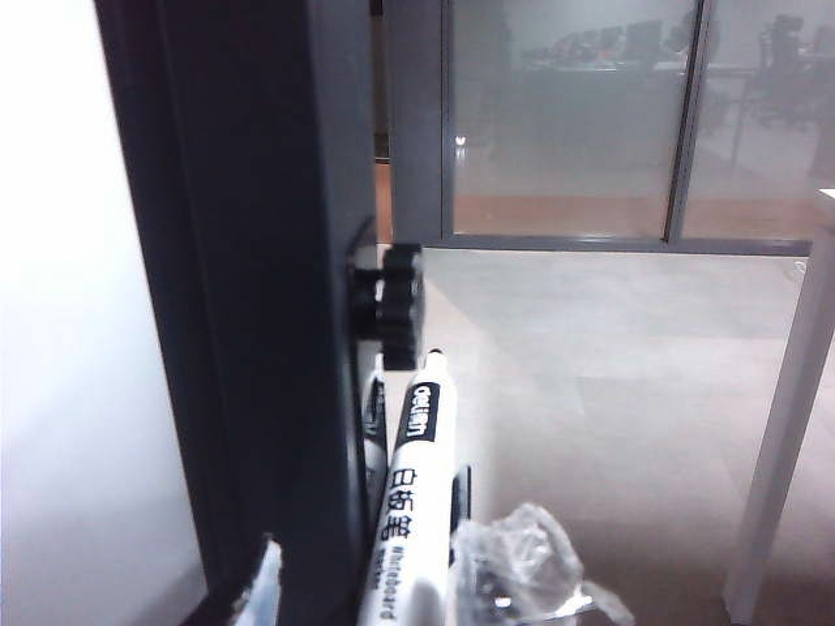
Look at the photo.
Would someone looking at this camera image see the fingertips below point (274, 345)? Yes.
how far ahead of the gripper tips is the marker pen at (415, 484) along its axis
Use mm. About 22 millimeters.
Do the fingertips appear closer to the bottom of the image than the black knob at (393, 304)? Yes.
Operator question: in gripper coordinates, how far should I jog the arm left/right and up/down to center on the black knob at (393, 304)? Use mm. 4 millimeters to the right, then 34 millimeters up.
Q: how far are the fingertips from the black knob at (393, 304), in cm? About 3.9 centimeters.
